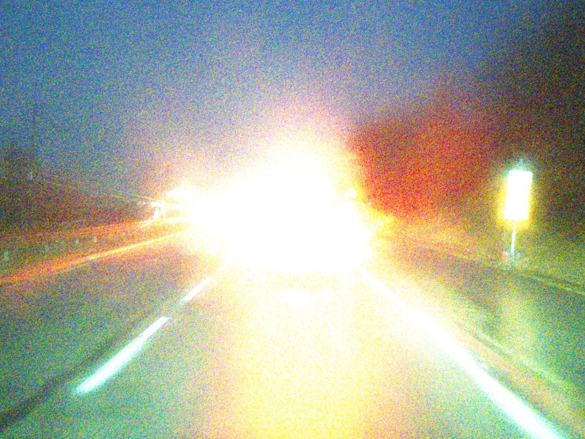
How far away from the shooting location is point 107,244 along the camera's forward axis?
22332 millimetres

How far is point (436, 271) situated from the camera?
14.9 m

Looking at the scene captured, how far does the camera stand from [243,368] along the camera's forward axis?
696 centimetres

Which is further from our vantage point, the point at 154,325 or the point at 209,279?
the point at 209,279

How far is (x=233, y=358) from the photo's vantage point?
711 cm

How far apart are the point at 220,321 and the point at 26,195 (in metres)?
41.6

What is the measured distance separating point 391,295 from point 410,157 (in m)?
45.2

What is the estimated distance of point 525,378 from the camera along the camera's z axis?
630 cm

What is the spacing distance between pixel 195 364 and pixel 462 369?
2.56 m

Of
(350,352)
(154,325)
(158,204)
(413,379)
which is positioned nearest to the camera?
(413,379)

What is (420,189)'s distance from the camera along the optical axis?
4684 centimetres

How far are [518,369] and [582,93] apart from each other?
15.7 m

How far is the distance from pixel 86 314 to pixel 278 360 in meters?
3.86

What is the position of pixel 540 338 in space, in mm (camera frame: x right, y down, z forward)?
(2636, 1209, 7560)

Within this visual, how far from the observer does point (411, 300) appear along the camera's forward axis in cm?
1149

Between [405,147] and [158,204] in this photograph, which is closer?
[158,204]

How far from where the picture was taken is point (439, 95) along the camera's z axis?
141 ft

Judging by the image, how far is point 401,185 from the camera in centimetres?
5723

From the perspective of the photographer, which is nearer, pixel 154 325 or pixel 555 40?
pixel 154 325

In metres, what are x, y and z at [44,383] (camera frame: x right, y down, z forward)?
(-2.10, 1.33, 6.27)

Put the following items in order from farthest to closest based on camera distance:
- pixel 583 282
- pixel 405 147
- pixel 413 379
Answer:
pixel 405 147 > pixel 583 282 > pixel 413 379

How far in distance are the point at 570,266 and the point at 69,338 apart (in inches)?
483

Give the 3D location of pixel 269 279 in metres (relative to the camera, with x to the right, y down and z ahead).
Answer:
(-0.46, 1.15, 14.50)
